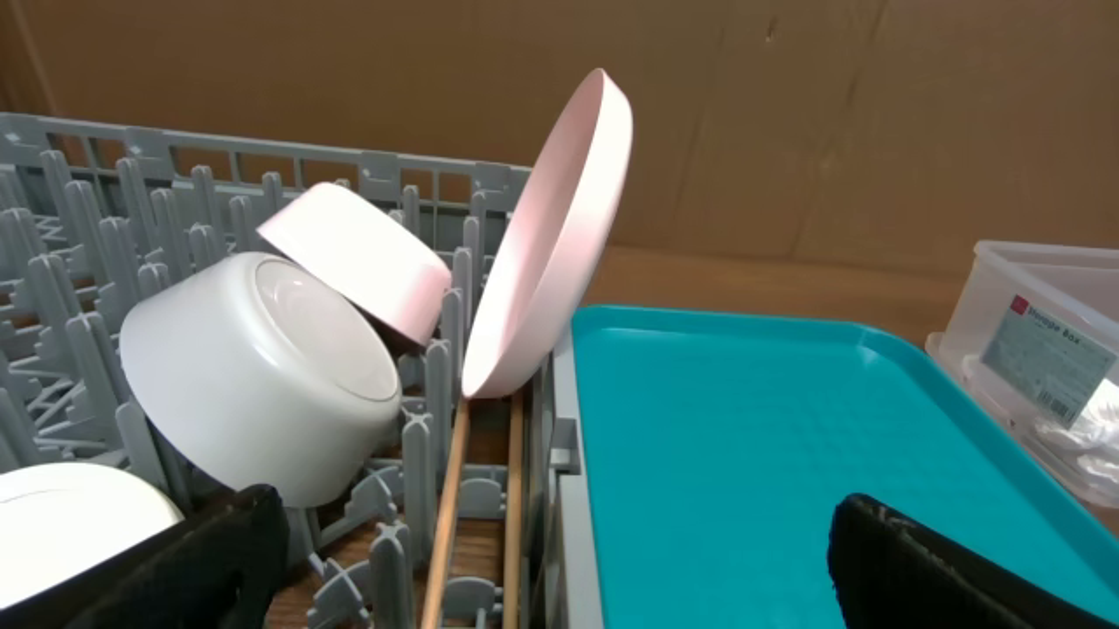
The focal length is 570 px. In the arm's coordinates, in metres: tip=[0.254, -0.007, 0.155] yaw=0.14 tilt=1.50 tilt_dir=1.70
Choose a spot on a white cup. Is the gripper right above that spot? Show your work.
White cup: pixel (257, 364)
Going straight down, the gripper lands: below the picture
Offset right in the picture ~ -0.102 m
Offset up in the picture ~ 0.099 m
Picture right, in the arm's axes = (cos(yaw), sin(yaw)) = (cos(0.14), sin(0.14)) = (0.990, 0.140)
Picture up, in the arm's axes = (-sin(yaw), cos(yaw)) = (-0.140, 0.990)
Move = offset right * picture right + offset up * picture up = -0.102 * (0.990, 0.140) + 0.099 * (-0.140, 0.990) = (-0.115, 0.084) m
Goal = tip + move = (0.254, -0.007) + (-0.115, 0.084) = (0.139, 0.077) m
Distance to move = sqrt((-0.115)**2 + 0.084**2) = 0.142 m
Lined up (within 0.02 m)? 0.142 >= 0.02, so no
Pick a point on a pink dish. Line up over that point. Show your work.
Pink dish: pixel (546, 289)
Going straight down, the gripper lands: below the picture
Offset right in the picture ~ -0.002 m
Offset up in the picture ~ 0.134 m
Picture right, in the arm's axes = (cos(yaw), sin(yaw)) = (cos(0.14), sin(0.14)) = (0.990, 0.140)
Picture up, in the arm's axes = (-sin(yaw), cos(yaw)) = (-0.140, 0.990)
Move = offset right * picture right + offset up * picture up = -0.002 * (0.990, 0.140) + 0.134 * (-0.140, 0.990) = (-0.021, 0.132) m
Goal = tip + move = (0.254, -0.007) + (-0.021, 0.132) = (0.233, 0.125) m
Distance to move = sqrt((-0.021)**2 + 0.132**2) = 0.134 m
Lined up before moving (within 0.02 m)? 0.134 >= 0.02, so no
